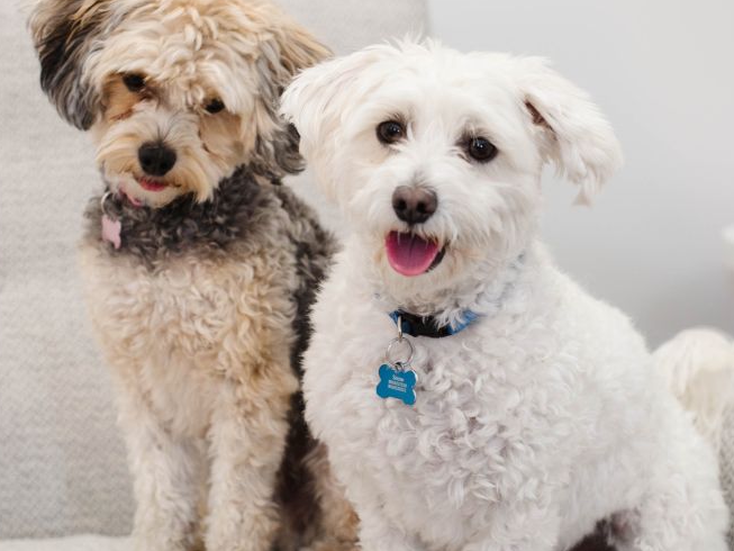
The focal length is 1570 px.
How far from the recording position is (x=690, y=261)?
2.41 meters

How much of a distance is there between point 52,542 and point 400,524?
0.54 metres

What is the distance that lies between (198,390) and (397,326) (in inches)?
9.9

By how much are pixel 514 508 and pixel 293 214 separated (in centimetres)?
41

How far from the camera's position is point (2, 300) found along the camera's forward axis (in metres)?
1.87

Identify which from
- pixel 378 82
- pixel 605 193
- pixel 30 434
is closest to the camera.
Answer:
pixel 378 82

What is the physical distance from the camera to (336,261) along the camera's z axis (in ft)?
5.04

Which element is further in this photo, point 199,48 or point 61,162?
point 61,162

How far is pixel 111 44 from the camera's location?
1.44 m

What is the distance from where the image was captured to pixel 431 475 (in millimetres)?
1404

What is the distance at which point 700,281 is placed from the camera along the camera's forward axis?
2423mm

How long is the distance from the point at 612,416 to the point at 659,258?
94 cm

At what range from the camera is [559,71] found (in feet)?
7.61

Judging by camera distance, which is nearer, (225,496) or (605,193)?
(225,496)

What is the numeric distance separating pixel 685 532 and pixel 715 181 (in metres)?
0.96

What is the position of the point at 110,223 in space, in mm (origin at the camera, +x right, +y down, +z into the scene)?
(-252, -51, 1551)

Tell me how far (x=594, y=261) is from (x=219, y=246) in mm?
947

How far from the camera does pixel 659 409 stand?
160 centimetres

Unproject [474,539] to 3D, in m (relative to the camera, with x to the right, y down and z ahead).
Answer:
(0.10, 0.24, 1.43)

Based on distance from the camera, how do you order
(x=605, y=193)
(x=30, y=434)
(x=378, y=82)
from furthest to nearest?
(x=605, y=193) → (x=30, y=434) → (x=378, y=82)

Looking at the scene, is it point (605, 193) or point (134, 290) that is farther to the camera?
point (605, 193)

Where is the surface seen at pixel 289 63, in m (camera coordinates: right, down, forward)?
(-0.07, -0.20, 1.50)

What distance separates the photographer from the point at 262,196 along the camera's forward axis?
1.57m
